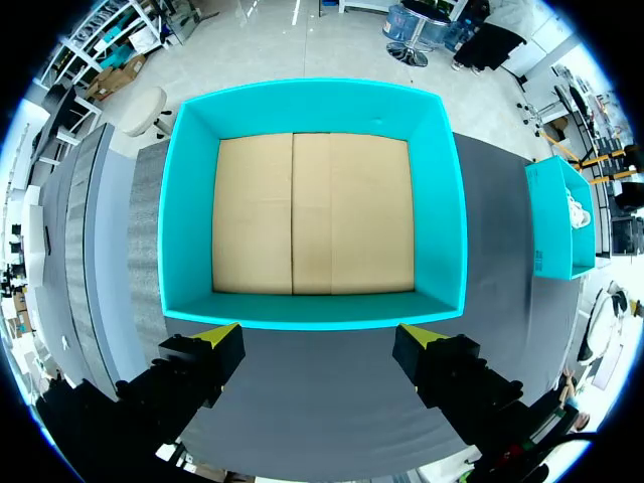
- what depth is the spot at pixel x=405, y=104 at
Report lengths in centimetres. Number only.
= 23.8
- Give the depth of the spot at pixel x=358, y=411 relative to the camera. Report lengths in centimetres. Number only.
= 34.5
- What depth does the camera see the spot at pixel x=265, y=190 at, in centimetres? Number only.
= 34.0
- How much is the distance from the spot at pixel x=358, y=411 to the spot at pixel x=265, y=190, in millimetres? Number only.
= 473
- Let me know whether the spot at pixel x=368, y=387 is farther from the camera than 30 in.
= no
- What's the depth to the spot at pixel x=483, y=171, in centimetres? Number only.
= 34.8
